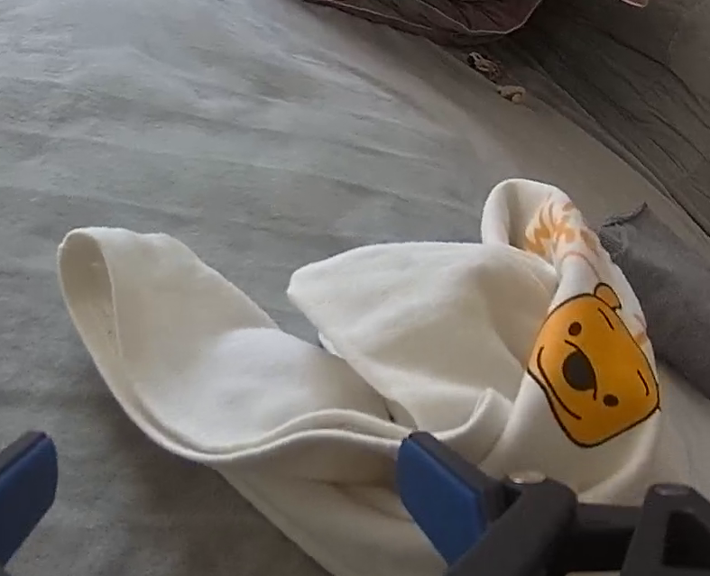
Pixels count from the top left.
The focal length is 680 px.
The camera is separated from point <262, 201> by 37 centimetres.
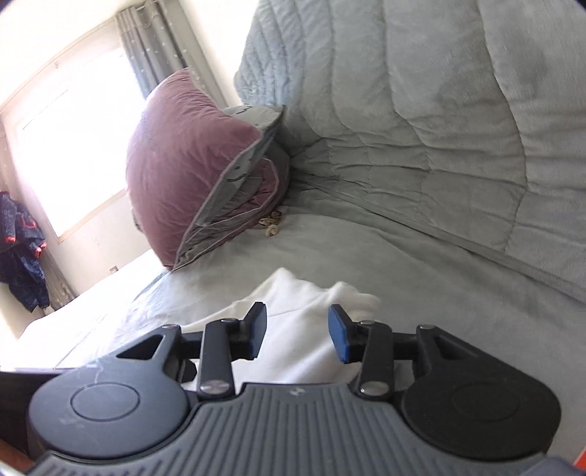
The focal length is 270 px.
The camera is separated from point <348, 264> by 36 centimetres.
